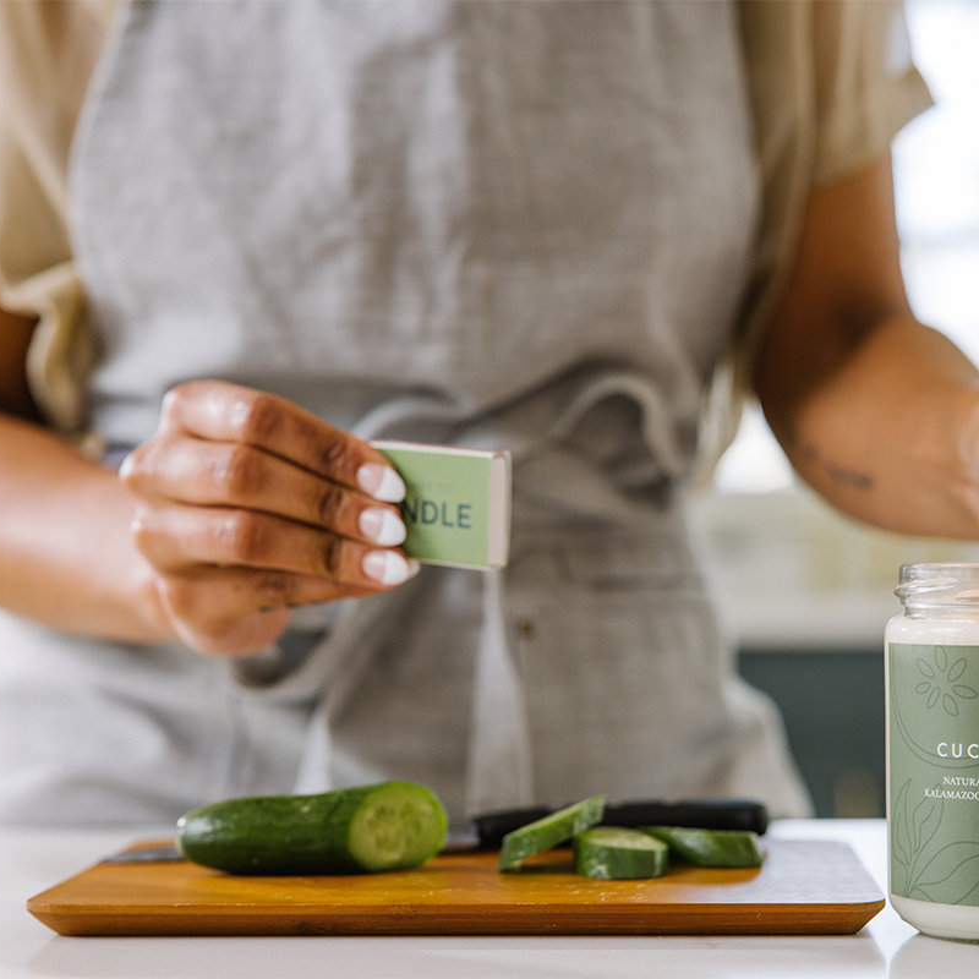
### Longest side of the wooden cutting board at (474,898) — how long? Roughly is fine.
About 30 centimetres.

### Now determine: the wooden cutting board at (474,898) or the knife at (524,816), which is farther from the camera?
The knife.

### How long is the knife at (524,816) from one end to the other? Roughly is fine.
About 27 centimetres.

